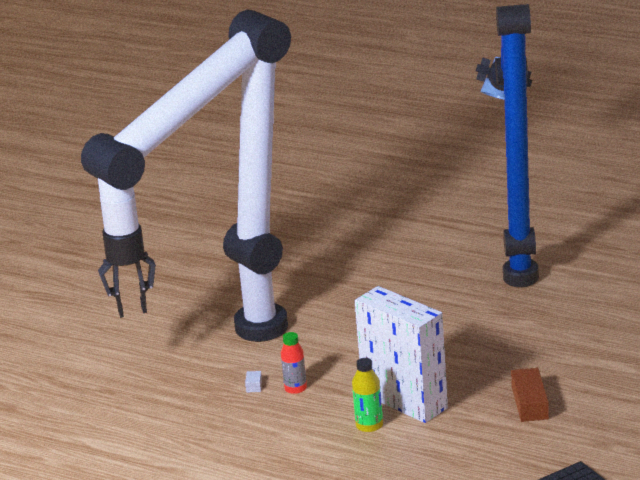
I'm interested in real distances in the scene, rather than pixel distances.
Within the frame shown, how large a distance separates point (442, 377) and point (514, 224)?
0.492 metres

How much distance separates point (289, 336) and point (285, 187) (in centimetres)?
87.2

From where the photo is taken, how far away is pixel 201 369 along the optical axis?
4.022 metres

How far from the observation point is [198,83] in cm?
378.4

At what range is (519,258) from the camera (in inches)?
164.67

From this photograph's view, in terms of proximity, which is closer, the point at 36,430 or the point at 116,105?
the point at 36,430

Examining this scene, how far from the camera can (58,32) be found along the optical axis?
5638 mm

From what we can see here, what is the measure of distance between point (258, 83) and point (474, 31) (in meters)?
1.646

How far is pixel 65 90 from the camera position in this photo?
528.3 centimetres

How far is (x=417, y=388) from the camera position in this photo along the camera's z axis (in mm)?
3764

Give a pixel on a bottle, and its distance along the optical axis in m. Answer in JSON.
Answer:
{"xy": [293, 364], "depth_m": 3.883}

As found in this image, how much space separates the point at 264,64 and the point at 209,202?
84.7 centimetres

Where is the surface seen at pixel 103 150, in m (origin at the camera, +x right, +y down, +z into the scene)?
(-0.403, -0.167, 3.707)

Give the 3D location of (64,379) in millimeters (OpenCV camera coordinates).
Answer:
(-518, 283, 4030)

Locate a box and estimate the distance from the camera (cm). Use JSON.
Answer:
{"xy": [404, 351], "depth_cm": 374.6}

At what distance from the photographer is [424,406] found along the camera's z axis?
3772 millimetres

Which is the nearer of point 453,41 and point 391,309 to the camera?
point 391,309

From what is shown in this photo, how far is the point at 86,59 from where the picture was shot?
17.891 ft

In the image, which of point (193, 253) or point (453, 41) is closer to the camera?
point (193, 253)
